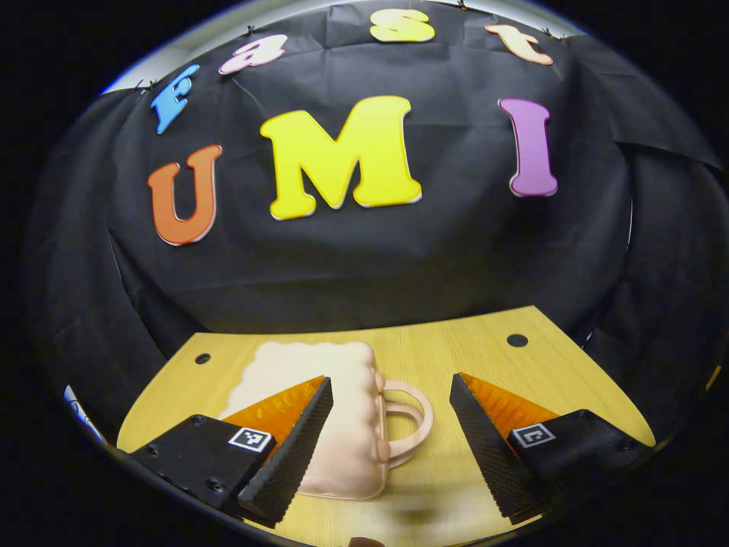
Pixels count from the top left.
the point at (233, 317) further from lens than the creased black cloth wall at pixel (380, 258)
yep
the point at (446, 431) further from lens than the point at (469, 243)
nope
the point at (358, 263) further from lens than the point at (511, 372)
yep
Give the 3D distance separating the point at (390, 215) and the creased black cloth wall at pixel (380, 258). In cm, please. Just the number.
11.3
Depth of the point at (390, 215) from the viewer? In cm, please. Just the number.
50.5
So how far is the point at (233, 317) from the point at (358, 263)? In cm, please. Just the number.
42.8
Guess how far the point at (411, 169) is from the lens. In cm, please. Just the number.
46.3
